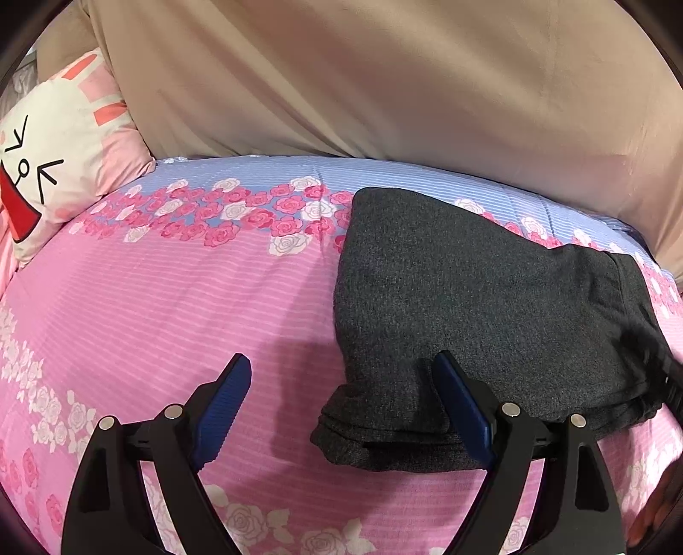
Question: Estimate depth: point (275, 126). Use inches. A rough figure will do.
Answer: 12 inches

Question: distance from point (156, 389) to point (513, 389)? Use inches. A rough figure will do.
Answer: 8 inches

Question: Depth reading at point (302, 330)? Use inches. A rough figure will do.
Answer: 6 inches

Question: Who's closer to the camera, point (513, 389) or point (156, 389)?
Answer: Point (513, 389)

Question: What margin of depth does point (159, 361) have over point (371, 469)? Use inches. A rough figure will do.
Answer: 2 inches

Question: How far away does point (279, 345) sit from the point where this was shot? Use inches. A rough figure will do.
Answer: 6 inches

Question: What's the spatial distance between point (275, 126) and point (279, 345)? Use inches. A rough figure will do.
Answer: 12 inches

